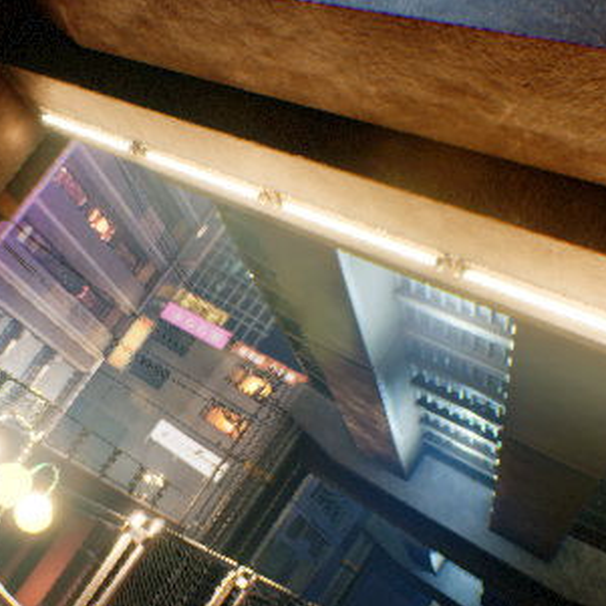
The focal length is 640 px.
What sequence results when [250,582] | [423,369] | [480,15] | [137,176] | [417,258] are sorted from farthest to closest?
[137,176], [423,369], [417,258], [250,582], [480,15]

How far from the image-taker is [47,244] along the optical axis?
100ft

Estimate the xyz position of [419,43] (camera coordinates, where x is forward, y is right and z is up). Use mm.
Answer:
(6211, 918, 2189)

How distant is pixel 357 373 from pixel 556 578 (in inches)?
457

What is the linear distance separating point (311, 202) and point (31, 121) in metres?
5.78

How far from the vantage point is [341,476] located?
2786 cm

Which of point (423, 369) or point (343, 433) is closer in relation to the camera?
point (423, 369)

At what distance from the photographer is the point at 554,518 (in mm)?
18830

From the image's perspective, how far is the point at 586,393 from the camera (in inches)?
464

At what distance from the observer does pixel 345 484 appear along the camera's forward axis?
90.7ft

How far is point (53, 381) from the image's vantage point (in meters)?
34.1

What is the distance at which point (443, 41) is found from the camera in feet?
19.9

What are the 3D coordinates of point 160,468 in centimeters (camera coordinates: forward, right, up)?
(4124, -967, -1117)

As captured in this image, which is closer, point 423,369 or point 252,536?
point 423,369

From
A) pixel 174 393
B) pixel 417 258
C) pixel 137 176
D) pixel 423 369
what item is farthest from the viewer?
pixel 174 393

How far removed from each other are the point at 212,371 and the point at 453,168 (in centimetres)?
3852

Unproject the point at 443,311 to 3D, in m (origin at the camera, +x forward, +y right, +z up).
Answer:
(15.46, 2.99, -0.30)

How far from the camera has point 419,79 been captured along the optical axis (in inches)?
258

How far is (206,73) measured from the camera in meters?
8.36

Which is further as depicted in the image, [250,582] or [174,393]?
[174,393]

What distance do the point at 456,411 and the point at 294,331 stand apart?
20.6ft

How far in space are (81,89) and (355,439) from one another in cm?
1890

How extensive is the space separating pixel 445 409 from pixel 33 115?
50.8ft
